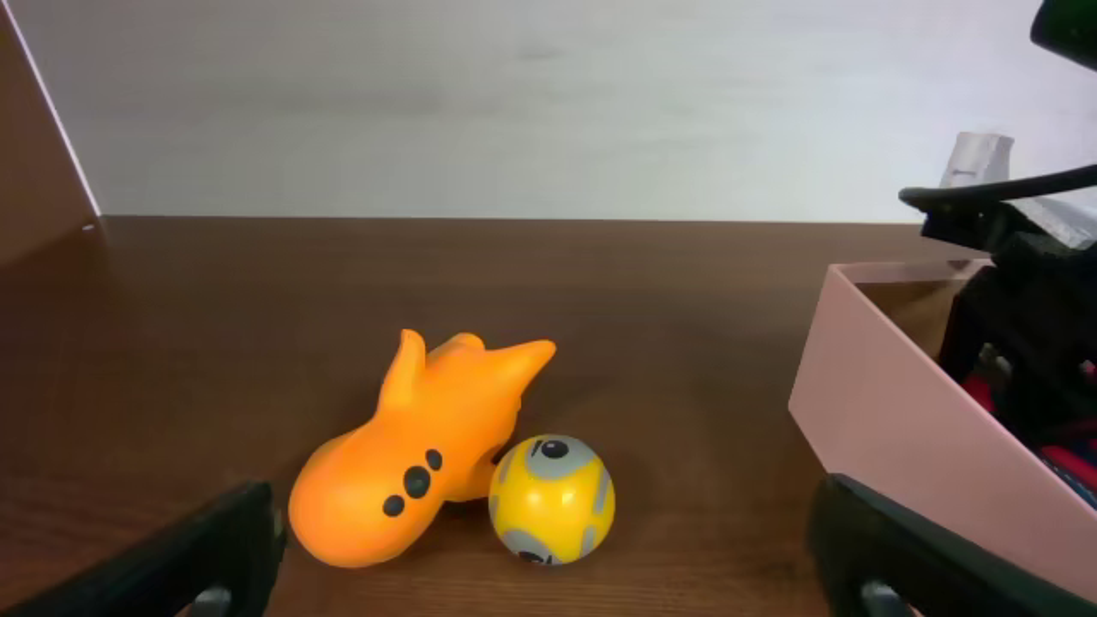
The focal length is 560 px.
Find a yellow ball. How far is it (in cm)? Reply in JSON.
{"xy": [551, 497], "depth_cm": 23.4}
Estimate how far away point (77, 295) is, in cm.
48.1
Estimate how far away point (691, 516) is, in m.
0.28
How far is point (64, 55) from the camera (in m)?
0.56
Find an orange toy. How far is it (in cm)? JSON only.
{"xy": [408, 463], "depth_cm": 24.9}
